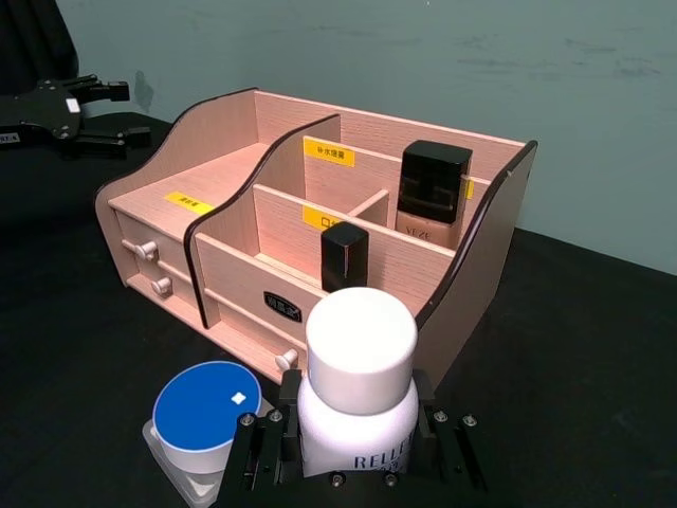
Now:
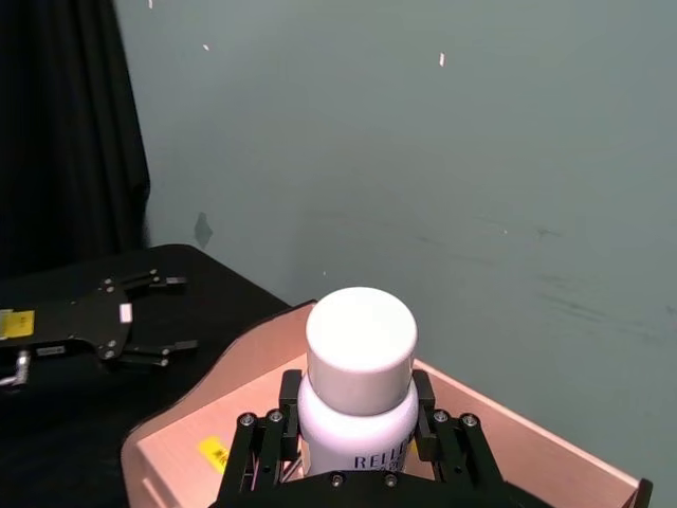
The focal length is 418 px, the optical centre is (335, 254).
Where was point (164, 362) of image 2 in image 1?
[120, 142]
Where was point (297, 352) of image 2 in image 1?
[247, 142]
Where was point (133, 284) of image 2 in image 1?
[74, 86]
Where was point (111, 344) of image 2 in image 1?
[65, 128]
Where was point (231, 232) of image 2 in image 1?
[171, 84]
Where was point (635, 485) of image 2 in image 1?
[522, 145]
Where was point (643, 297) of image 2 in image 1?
[546, 35]
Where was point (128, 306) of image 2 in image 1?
[74, 100]
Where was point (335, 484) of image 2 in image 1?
on the gripper
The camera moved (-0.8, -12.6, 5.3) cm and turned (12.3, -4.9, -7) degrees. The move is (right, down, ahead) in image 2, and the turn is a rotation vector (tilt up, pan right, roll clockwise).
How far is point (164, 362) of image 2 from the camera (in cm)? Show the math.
Match in image 1: (120, 142)
Lens distortion: small
Corrected for the turn = (120, 142) rotated by (-12.3, 4.9, 7) degrees = (179, 215)
Shift in y = 215 - 362 = -147 px
Pixels from centre = 215 - 254 = -39 px
Depth = (focal length * move down - pixels from centre * move ahead) / shift = (418 * (-12.6) - (-39) * 5.3) / (-147) = (-5266.8 - (-206.7)) / (-147) = -5060.1 / (-147) = 34.4 cm
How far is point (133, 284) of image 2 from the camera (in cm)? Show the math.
Match in image 1: (74, 86)
Lens distortion: small
Corrected for the turn = (74, 86) rotated by (-12.3, 4.9, 7) degrees = (150, 163)
Shift in y = 163 - 284 = -121 px
Pixels from centre = 163 - 254 = -91 px
Depth = (focal length * move down - pixels from centre * move ahead) / shift = (418 * (-12.6) - (-91) * 5.3) / (-121) = (-5266.8 - (-482.3)) / (-121) = -4784.5 / (-121) = 39.5 cm
